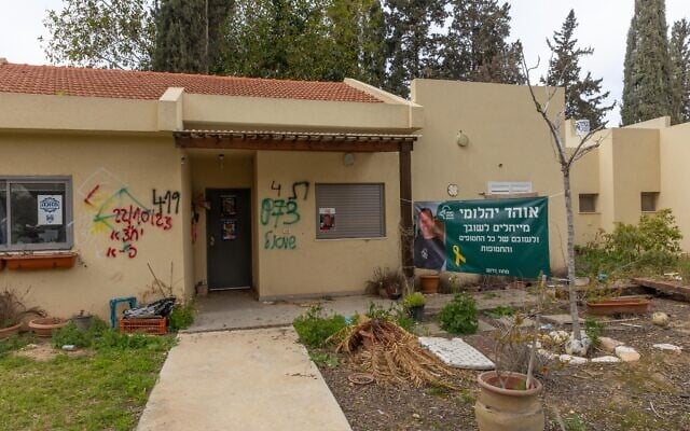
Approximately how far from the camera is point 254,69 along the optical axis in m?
21.0

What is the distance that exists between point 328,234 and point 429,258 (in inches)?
89.3

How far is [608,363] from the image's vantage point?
18.6 feet

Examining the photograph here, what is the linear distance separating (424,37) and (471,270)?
23.2m

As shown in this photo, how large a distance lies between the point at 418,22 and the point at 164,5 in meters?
14.5

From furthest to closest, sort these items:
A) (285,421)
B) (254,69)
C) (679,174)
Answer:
(254,69) → (679,174) → (285,421)

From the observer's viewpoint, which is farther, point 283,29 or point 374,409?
point 283,29

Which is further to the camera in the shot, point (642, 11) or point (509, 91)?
point (642, 11)

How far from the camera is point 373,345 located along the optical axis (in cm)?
588

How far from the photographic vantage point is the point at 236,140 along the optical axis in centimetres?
787

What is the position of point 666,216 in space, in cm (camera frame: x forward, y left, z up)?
(1305, -849, -1)

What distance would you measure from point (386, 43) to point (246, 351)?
79.7 feet

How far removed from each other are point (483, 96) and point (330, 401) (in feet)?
27.8

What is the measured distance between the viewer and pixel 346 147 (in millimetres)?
8539

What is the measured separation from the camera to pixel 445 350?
236 inches

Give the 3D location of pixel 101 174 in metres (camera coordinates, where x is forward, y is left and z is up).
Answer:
(7.79, 3.83, 0.65)

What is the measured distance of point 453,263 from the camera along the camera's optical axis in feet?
26.5

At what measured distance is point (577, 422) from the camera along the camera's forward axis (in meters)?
4.15

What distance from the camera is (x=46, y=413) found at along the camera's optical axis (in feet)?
14.6

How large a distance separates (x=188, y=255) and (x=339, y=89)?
5499 mm

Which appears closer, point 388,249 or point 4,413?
point 4,413

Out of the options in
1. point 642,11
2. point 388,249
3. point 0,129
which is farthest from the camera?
point 642,11

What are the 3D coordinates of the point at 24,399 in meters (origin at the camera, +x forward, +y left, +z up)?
(4.75, 3.08, -1.77)
